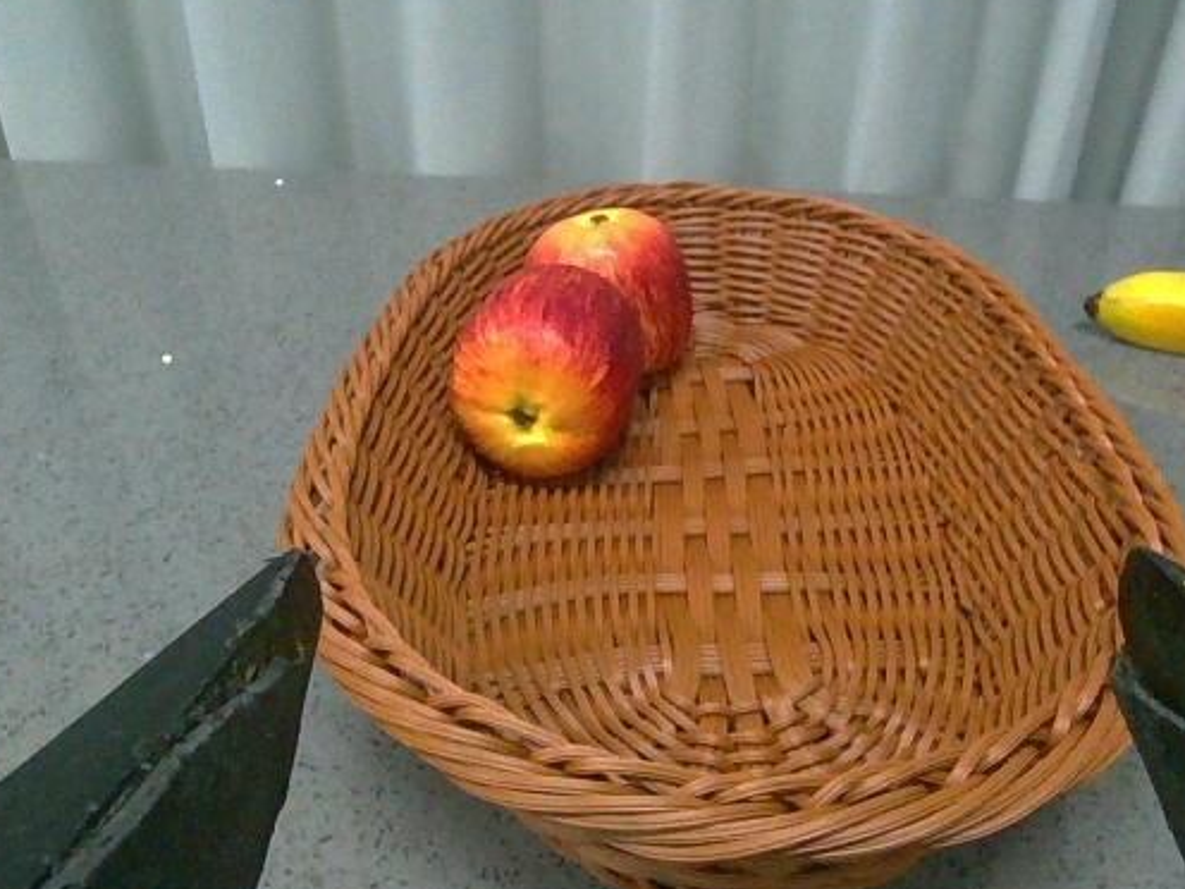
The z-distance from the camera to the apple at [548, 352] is 31.1 cm.
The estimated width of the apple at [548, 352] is 6.5 cm.
